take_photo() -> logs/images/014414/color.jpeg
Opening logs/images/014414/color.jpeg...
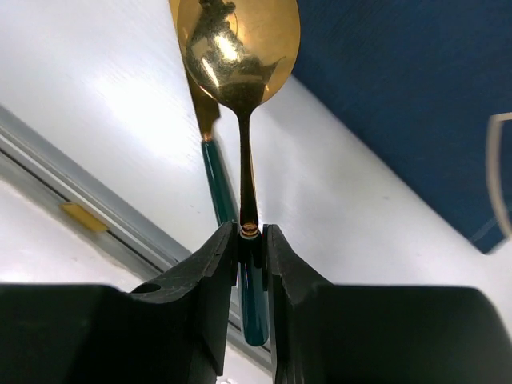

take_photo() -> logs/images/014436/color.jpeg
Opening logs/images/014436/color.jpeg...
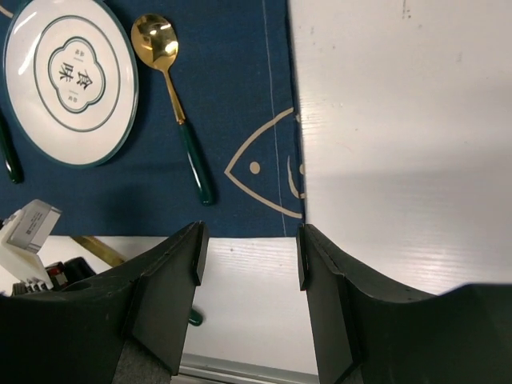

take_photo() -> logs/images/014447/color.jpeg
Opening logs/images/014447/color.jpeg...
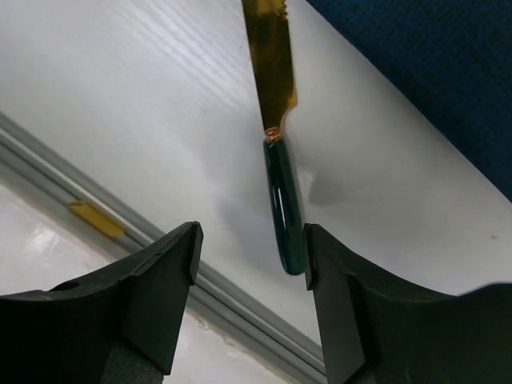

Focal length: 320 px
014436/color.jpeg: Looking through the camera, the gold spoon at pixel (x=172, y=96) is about 11.9 inches away.
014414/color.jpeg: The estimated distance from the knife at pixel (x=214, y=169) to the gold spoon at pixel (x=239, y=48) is 4.8 inches.
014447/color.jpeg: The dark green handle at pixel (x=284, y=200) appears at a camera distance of 5.9 inches.
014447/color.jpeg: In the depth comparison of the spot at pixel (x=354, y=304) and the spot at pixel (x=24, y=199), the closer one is the spot at pixel (x=354, y=304).
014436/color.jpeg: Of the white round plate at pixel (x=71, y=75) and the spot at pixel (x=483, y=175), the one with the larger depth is the white round plate at pixel (x=71, y=75).
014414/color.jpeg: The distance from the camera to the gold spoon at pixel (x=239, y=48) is 4.0 inches.
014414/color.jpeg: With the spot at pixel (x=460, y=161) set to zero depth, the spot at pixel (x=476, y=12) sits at -1.2 inches.
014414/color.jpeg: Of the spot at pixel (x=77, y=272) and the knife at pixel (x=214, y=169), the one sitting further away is the spot at pixel (x=77, y=272).
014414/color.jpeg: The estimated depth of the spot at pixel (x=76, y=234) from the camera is 9.7 inches.
